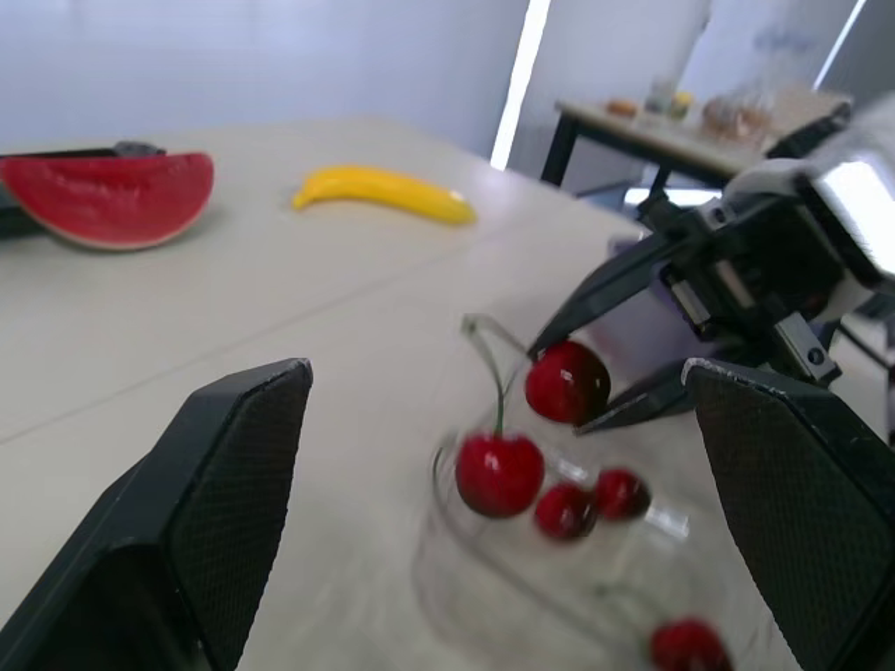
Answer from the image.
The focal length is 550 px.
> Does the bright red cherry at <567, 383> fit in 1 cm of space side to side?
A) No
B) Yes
A
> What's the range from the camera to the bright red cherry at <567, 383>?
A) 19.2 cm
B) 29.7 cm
A
